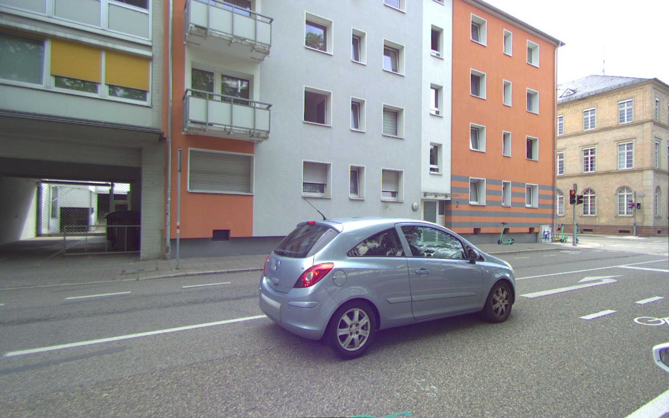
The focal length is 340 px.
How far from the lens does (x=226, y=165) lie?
11.9 m

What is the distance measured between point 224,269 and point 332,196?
5.65 meters

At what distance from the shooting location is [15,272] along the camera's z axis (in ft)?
26.7

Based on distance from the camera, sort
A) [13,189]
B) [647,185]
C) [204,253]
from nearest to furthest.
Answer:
[204,253] → [13,189] → [647,185]

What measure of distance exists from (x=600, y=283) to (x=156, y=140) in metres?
12.2

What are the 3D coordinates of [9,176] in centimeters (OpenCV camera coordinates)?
(-1496, -152, 1568)

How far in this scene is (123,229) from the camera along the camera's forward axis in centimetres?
1216

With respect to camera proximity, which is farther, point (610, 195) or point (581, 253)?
point (610, 195)

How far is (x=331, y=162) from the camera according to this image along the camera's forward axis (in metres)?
13.7

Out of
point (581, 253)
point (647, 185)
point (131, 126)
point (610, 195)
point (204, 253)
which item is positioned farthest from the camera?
point (610, 195)

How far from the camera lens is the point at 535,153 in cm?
2106

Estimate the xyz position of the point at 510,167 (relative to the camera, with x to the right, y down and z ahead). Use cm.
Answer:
(1003, -245, 1981)

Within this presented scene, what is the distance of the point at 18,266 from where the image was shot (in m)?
8.62

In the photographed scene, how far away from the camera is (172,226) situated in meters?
10.8

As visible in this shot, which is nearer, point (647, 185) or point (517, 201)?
point (517, 201)

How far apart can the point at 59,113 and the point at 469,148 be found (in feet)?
55.1

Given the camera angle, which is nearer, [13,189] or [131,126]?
[131,126]

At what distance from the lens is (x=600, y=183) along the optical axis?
34108mm

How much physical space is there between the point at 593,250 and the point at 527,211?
542cm

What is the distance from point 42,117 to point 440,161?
49.4ft

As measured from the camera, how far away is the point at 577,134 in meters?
35.9

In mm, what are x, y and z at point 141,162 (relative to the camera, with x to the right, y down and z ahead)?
(-5962, -1450, 10460)

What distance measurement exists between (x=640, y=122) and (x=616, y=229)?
9.64 m
